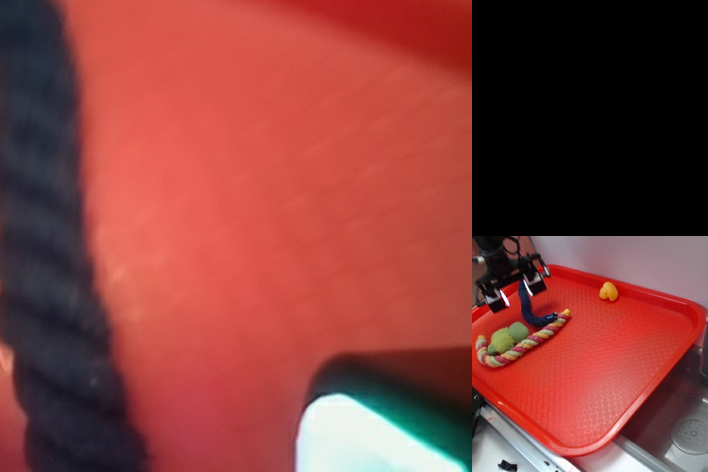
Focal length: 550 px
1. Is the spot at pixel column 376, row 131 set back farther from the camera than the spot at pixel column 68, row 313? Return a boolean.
True
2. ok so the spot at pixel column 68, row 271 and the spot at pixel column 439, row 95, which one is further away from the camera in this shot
I'd go with the spot at pixel column 439, row 95.
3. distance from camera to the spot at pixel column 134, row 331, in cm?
11 centimeters, roughly.
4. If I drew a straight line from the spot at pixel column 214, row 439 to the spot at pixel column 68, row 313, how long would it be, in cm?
I get 4 centimeters.
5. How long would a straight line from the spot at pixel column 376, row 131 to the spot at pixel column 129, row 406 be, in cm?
8 centimeters or so.
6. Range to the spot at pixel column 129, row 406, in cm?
Maybe 10 centimeters.
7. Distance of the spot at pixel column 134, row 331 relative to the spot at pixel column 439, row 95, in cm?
About 8 centimeters.
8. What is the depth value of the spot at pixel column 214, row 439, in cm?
Somewhere near 11 centimeters.
